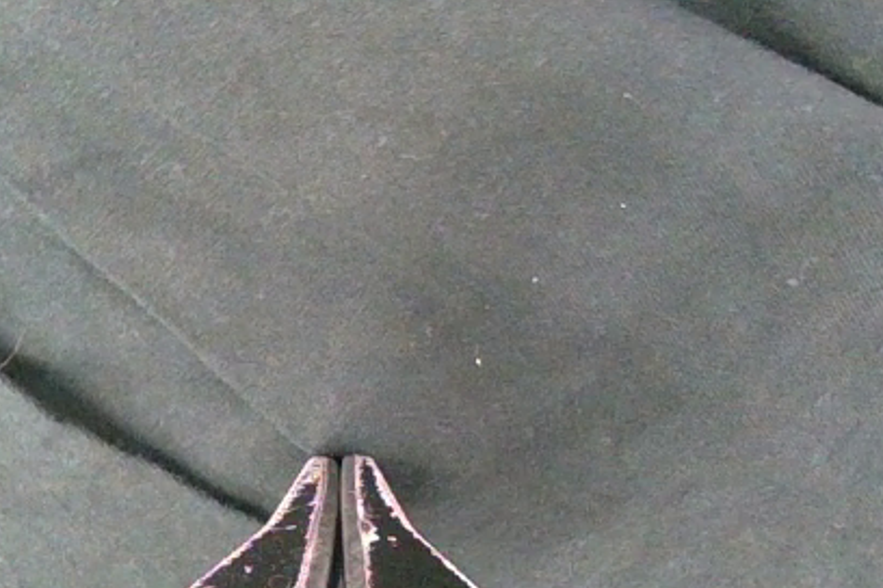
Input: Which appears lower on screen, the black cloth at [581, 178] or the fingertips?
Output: The fingertips.
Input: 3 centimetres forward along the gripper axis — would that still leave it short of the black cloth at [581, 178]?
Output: Nope.
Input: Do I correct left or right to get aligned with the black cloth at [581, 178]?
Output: Right.
